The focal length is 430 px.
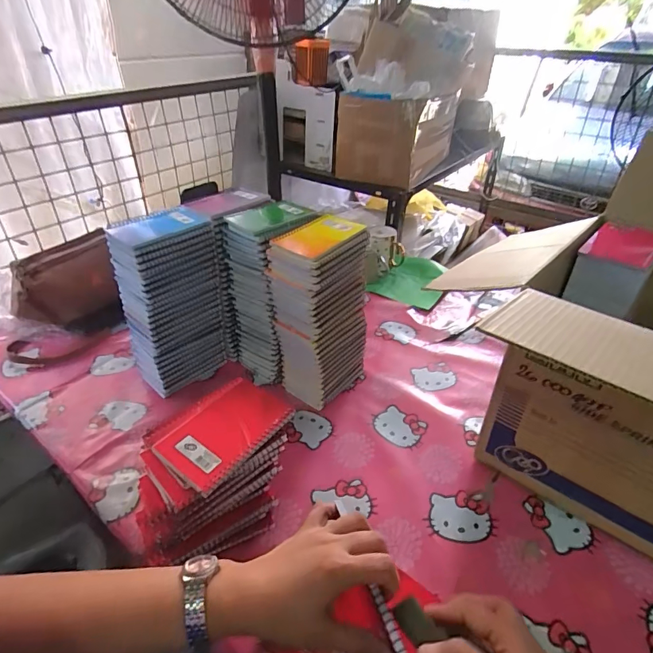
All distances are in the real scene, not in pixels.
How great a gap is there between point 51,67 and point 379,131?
1.39 metres

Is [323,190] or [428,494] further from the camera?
[323,190]

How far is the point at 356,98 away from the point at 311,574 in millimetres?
1062

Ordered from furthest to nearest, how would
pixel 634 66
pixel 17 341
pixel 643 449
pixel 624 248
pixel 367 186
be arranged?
1. pixel 634 66
2. pixel 367 186
3. pixel 17 341
4. pixel 624 248
5. pixel 643 449

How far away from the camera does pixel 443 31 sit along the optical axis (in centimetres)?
108.4

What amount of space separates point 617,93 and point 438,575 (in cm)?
168.1

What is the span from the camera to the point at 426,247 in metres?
1.36

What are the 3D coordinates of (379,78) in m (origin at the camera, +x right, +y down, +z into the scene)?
(0.125, -0.592, 1.038)

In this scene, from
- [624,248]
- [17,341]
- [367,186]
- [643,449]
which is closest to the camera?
[643,449]

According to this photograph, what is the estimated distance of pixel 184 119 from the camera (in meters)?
1.15

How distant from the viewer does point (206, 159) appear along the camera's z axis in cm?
123.7

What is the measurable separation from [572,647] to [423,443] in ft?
0.95

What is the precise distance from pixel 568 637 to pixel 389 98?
3.384ft

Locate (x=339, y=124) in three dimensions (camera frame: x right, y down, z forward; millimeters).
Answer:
(36, -532, 1146)

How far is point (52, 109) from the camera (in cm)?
88.1

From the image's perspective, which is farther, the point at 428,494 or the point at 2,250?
the point at 2,250

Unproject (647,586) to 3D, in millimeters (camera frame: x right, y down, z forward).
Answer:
(374, 303, 507)

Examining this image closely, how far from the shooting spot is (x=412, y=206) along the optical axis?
1.53m

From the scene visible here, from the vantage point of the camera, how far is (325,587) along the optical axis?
32.6 cm

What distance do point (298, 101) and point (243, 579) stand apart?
3.971 feet

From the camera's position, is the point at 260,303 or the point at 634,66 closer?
the point at 260,303

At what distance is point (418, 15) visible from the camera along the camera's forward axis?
1128 millimetres

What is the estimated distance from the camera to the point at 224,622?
1.066 feet
